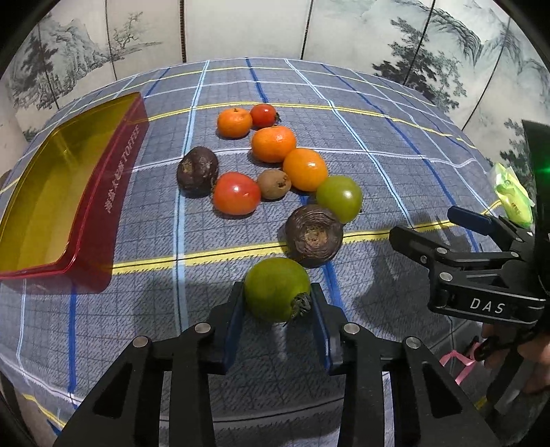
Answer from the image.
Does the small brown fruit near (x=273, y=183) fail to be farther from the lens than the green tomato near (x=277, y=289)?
No
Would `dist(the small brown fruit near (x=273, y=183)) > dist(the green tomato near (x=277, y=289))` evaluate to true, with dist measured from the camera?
Yes
